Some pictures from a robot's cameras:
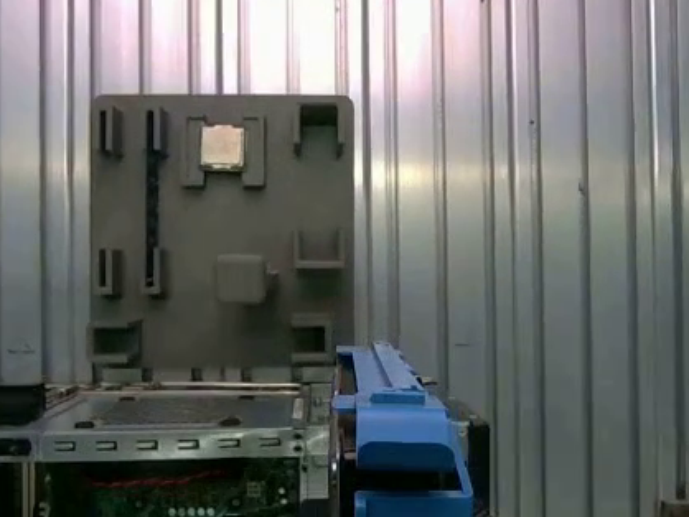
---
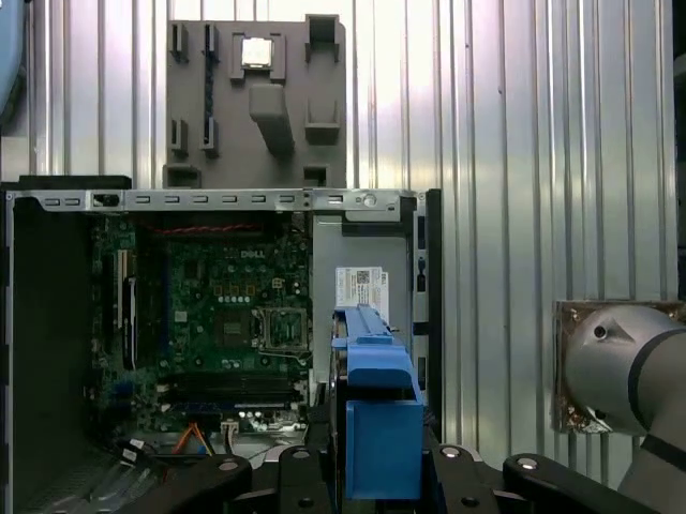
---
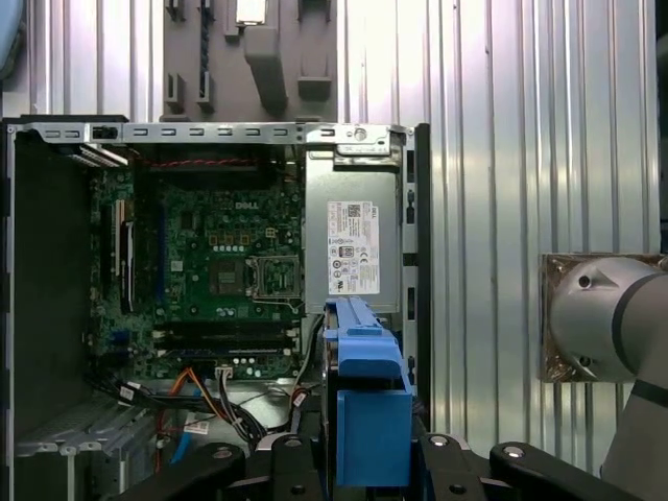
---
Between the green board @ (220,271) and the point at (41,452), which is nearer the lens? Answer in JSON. {"estimate": "point at (41,452)"}
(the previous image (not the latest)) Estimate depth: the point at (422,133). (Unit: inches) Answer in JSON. {"estimate_in": 20}
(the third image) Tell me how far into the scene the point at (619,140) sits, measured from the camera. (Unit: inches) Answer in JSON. {"estimate_in": 21}
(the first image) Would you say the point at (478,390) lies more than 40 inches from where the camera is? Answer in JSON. {"estimate": false}
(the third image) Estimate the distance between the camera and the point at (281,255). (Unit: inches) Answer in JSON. {"estimate_in": 19}
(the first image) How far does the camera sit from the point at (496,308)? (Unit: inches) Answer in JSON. {"estimate_in": 21}
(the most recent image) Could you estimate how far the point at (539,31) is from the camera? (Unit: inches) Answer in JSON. {"estimate_in": 21}
